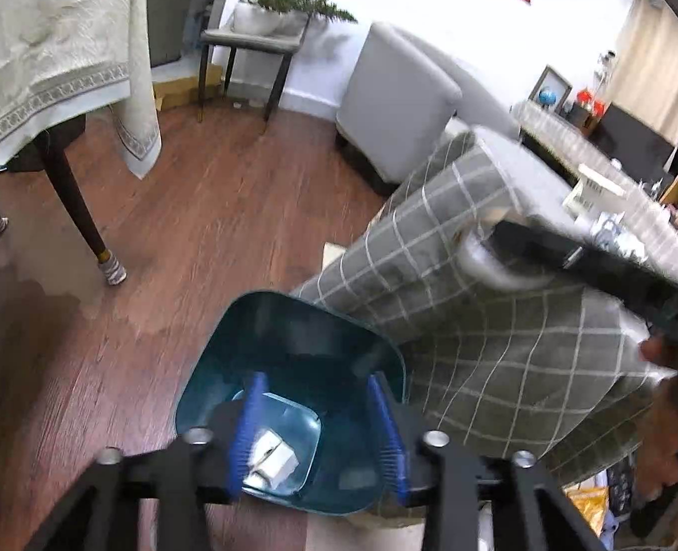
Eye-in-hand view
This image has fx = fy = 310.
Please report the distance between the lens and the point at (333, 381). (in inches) Roughly 18.3 inches.
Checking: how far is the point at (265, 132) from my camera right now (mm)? It's roughly 1243 millimetres from the lens.
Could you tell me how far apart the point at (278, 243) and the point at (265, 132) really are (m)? Best guess: 0.713 metres.
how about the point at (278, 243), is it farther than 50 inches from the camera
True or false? false
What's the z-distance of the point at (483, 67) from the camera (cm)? Looks like 130.1 centimetres.
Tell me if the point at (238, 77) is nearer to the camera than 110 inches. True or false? true
